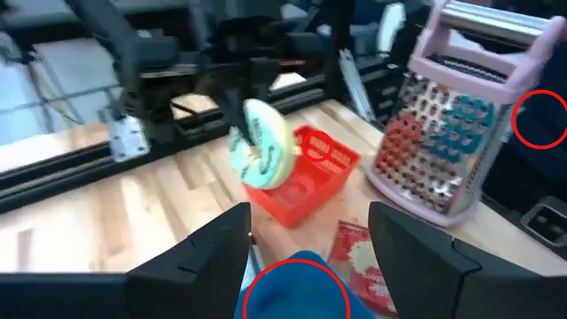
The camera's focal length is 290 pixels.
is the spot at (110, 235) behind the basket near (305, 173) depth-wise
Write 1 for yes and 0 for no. 0
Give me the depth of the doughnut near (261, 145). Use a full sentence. The range from the camera to the doughnut near (261, 145) is 26cm.
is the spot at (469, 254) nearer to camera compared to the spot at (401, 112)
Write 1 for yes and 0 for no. 1
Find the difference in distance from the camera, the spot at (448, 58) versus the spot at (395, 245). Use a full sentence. The distance from the camera to the spot at (448, 58) minus the distance to the spot at (395, 245) comes out to 24cm.
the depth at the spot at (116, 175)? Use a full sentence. By my estimate, the spot at (116, 175) is 46cm from the camera.
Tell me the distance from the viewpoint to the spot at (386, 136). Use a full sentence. The camera's distance to the spot at (386, 136) comes out to 39cm.
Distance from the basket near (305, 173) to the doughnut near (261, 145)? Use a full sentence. The doughnut near (261, 145) and the basket near (305, 173) are 21cm apart.
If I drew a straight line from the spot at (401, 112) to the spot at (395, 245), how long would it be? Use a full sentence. The spot at (395, 245) lies at a distance from the spot at (401, 112) of about 30cm.
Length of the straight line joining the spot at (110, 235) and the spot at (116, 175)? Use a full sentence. A string stretched from the spot at (110, 235) to the spot at (116, 175) would measure 12cm.
